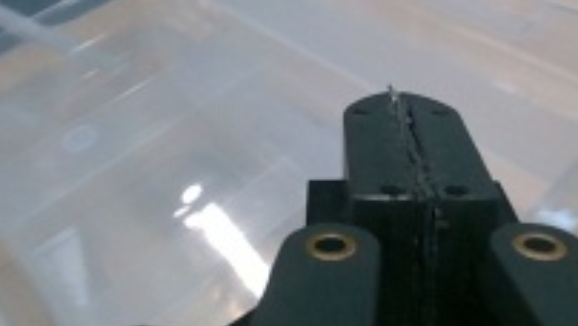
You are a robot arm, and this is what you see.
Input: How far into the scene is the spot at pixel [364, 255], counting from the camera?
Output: ~0.07 metres
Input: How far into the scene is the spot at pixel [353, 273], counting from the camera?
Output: ~0.07 metres
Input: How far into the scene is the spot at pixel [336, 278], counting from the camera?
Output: ~0.07 metres
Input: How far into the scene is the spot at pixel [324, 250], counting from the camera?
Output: ~0.08 metres
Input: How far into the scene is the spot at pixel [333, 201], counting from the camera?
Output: ~0.09 metres
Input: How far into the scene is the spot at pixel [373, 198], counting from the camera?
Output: ~0.08 metres
